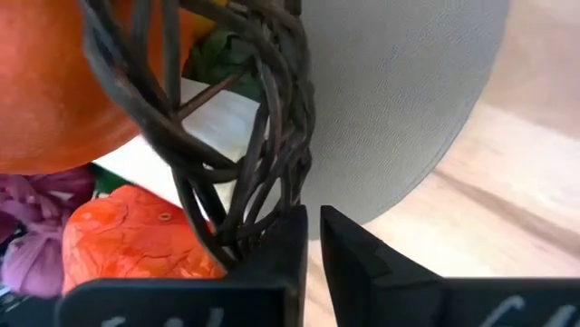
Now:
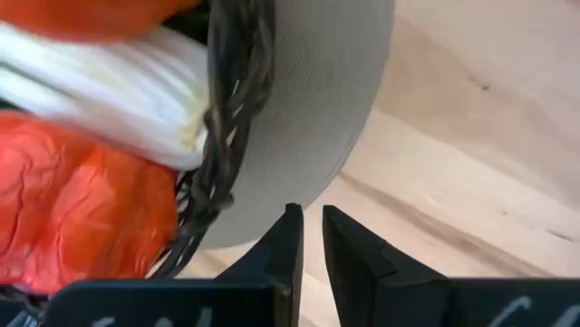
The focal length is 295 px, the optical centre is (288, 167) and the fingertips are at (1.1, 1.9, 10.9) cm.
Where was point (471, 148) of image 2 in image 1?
out of view
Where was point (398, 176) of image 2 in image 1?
[505, 174]
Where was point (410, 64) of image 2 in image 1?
[532, 51]
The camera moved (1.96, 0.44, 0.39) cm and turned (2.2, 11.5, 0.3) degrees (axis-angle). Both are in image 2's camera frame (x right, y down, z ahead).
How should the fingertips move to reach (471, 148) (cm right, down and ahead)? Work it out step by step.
In image 1: out of view, so can't triangulate
Depth ~ 16.3 cm
Right of the camera ~ 10.3 cm
Down from the camera ~ -1.0 cm
From the fingertips = (right, down, depth) - fingertips = (10.3, -1.0, 16.3) - (1.1, 1.9, 10.9) = (9.2, -2.9, 5.4) cm
Would the fingertips close on that exact spot? no
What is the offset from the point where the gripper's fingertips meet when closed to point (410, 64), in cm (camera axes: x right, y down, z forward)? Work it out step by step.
In image 1: (532, 51)
Lens distortion: small, but the parallax is too slight for a reliable depth
Depth ~ 15.8 cm
Right of the camera = (x - centre x) * depth / focal length = (410 - 288) * 15.8 / 295 = 6.5 cm
Down from the camera = (y - centre y) * depth / focal length = (64 - 167) * 15.8 / 295 = -5.5 cm
From the fingertips = (right, down, depth) - fingertips = (6.5, -5.5, 15.8) - (1.1, 1.9, 10.9) = (5.4, -7.4, 4.9) cm
Would the fingertips close on that exact spot? no
